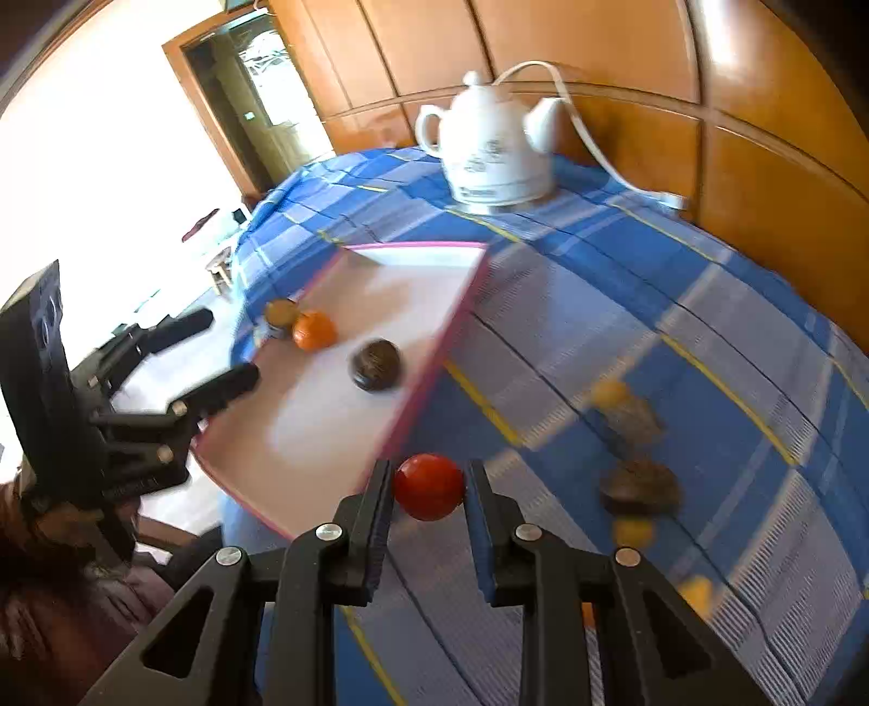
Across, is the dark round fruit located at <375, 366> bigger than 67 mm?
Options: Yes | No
No
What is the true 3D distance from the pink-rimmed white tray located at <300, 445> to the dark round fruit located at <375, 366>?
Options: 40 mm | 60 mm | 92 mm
92 mm
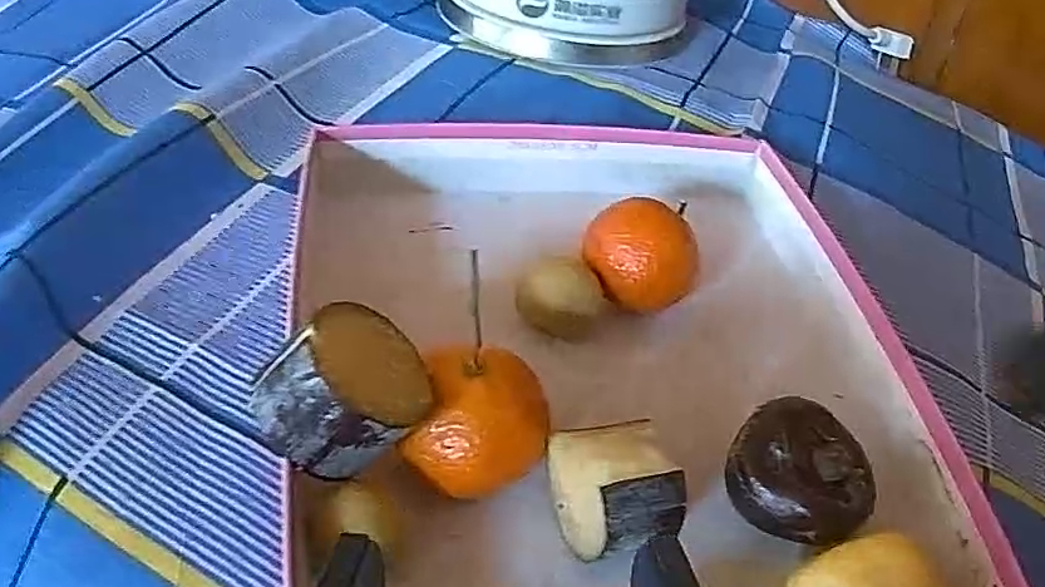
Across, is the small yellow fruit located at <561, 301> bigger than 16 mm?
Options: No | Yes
Yes
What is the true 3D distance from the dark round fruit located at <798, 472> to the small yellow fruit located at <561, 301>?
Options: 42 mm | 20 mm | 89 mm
89 mm
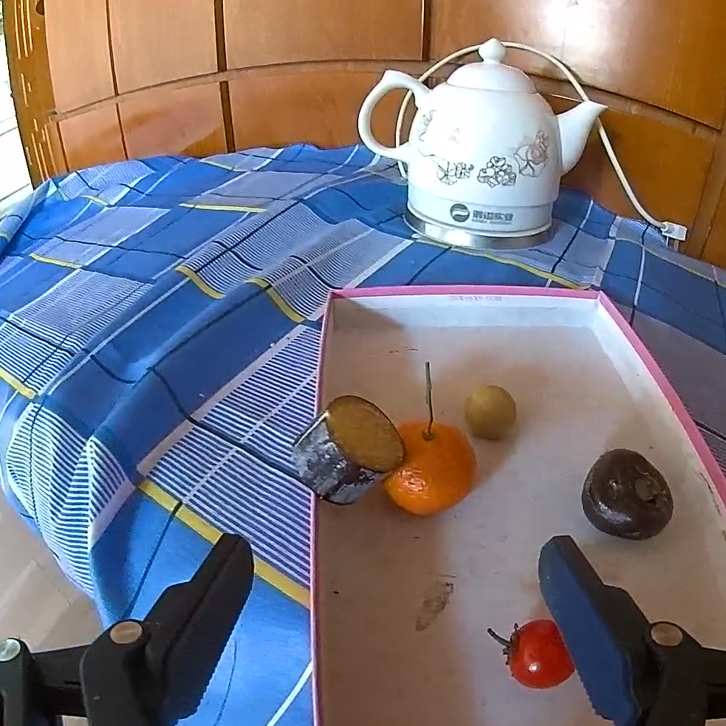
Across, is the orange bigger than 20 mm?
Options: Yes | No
Yes
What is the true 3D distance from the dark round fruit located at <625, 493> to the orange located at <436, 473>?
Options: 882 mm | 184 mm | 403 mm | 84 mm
84 mm
